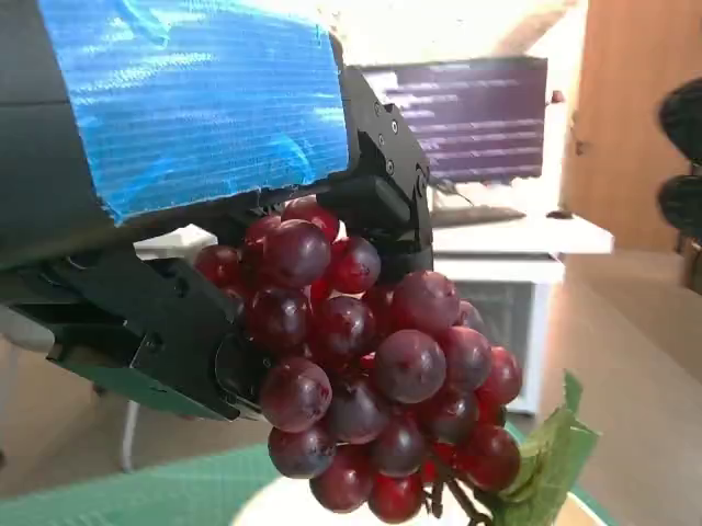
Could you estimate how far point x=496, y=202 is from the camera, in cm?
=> 167.8 cm
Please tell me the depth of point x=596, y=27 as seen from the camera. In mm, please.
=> 3093 mm
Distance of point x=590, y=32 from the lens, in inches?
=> 122.7 in
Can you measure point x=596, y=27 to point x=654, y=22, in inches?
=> 13.7 in
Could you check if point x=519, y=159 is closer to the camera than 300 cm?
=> yes
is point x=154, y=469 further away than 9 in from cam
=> yes
